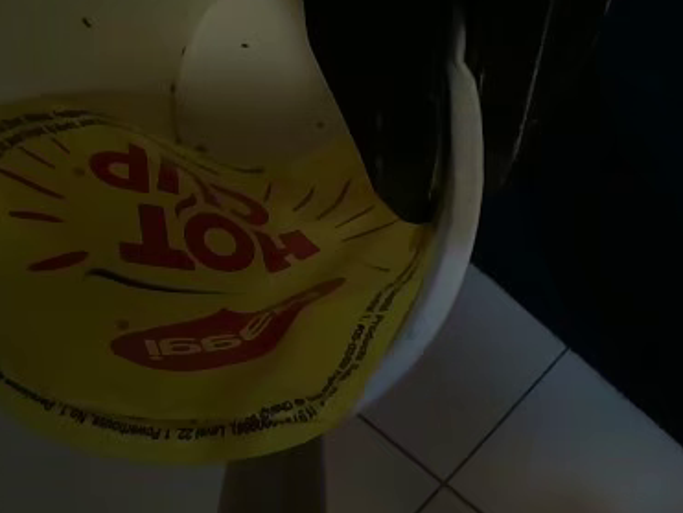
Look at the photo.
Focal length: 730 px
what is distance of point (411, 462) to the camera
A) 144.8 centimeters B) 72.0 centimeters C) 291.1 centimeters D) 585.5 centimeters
B
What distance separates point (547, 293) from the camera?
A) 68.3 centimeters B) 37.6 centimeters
A
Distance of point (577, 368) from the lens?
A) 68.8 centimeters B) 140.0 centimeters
A
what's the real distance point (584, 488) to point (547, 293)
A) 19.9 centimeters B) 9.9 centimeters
A
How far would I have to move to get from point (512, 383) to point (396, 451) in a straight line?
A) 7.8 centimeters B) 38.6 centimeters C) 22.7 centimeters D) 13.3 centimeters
D
